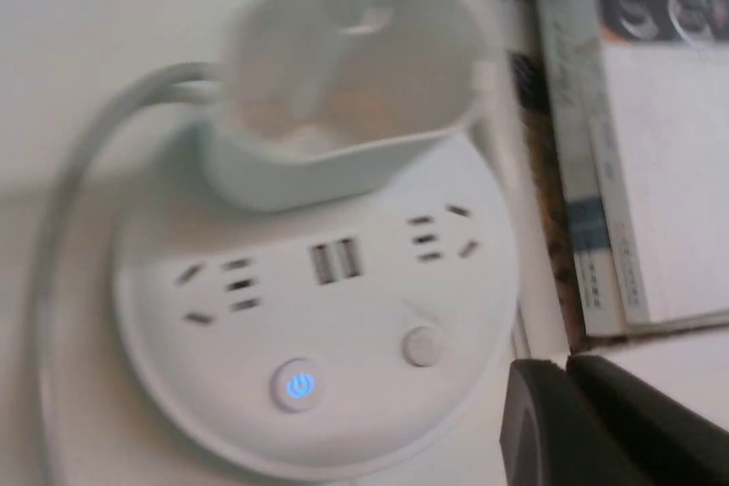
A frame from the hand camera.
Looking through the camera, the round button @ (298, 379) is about 188 millimetres away.
